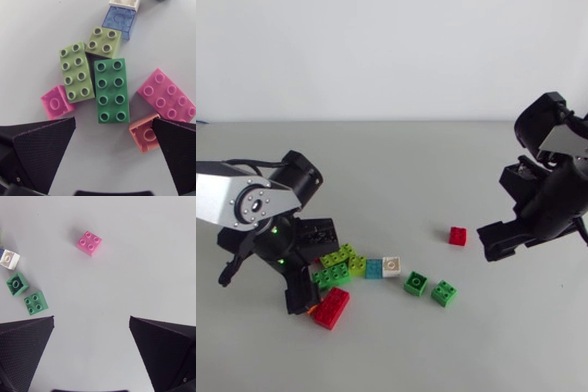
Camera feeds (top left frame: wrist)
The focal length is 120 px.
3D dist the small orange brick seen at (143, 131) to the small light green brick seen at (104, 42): 9.7 cm.
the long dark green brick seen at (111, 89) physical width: 3.0 cm.
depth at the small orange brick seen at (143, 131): 11.4 cm.
